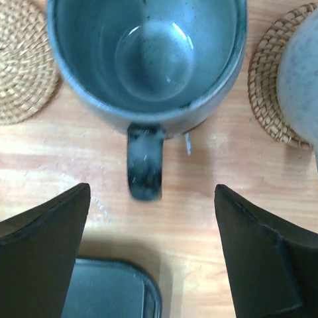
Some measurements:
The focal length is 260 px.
(1) Tell me the distance between the camera and the tan coaster seen at (x=270, y=99). [m] Roughly is fine.
Solution: 0.19
(2) Which has the lower depth value, the point at (x=2, y=197) or the grey cup seen at (x=144, y=53)?
Solution: grey cup seen at (x=144, y=53)
(3) Which is nearer in depth, the point at (x=161, y=168) or the point at (x=292, y=201)?
Solution: point at (x=161, y=168)
(4) distance from the grey cup seen at (x=144, y=53) to the point at (x=155, y=27), in m? Roughly is fine.
Solution: 0.02
(5) What distance is the point at (x=155, y=27) from the camera at, in m? Roughly is fine.
Solution: 0.18
(6) Give me the depth of the point at (x=148, y=163). [m] Roughly is fine.
Solution: 0.12
(7) Estimate the real-world distance between the tan coaster seen at (x=270, y=99) and the point at (x=167, y=129). [m] Roughly is fine.
Solution: 0.11
(8) How far does the point at (x=169, y=88) lie from the point of view of this shot, in m? Roughly is fine.
Solution: 0.19
